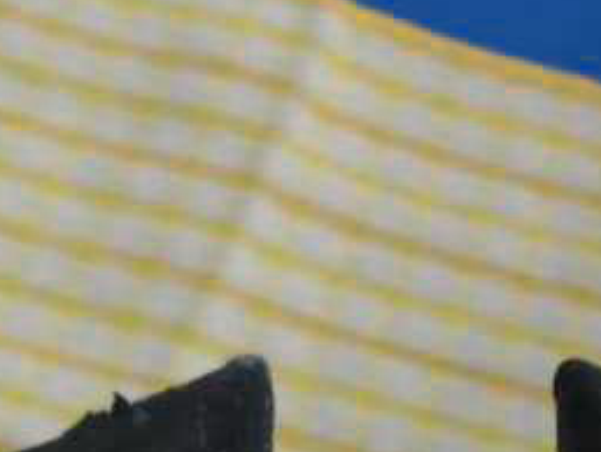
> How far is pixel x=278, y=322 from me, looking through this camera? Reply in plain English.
It's about 31.5 cm away.
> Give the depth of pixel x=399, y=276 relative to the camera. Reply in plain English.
Its depth is about 32.3 cm.
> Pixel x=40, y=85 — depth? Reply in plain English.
The depth is 34.0 cm.
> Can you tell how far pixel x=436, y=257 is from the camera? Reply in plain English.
It's roughly 32.6 cm from the lens.
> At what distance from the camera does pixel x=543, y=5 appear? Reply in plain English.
Somewhere near 36.3 cm.
